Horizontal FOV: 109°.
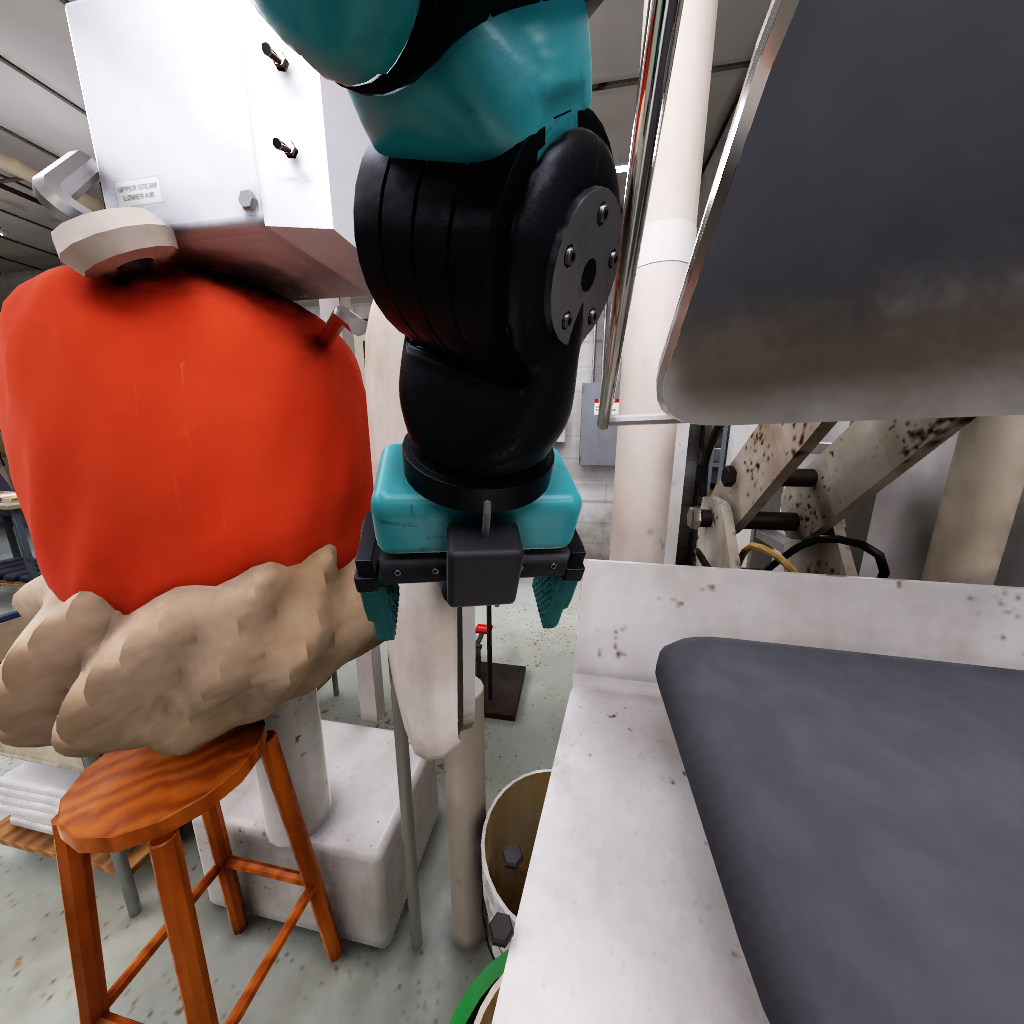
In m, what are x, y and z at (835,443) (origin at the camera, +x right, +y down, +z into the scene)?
(0.648, -0.137, 0.725)

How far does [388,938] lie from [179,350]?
1314 millimetres

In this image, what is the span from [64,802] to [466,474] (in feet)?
2.93

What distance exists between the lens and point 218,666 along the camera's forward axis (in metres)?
0.50

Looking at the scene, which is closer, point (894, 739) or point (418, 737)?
point (894, 739)

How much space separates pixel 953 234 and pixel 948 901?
41.6 centimetres

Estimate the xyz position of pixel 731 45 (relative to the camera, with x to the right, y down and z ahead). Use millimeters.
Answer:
(996, -2117, 1643)

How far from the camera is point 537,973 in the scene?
310 millimetres

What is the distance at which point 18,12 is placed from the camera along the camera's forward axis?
152.1 centimetres

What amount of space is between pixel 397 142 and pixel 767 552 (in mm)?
812

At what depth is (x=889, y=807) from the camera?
23.1cm

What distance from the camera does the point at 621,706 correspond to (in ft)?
2.01

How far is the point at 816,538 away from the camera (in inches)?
26.44

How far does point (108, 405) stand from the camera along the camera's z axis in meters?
0.43

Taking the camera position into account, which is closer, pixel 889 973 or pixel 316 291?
pixel 889 973

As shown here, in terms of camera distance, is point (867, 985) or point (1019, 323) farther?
point (1019, 323)

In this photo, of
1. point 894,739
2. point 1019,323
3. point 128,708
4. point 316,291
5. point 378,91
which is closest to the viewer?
point 378,91

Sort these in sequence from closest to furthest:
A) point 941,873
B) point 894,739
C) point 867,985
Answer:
point 867,985 < point 941,873 < point 894,739

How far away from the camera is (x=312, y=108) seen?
406 mm

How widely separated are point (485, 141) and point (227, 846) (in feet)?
4.32

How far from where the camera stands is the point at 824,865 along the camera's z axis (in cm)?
20.2

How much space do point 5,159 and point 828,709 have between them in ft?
14.26

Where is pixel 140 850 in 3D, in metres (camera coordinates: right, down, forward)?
(-1.011, 0.922, 0.985)
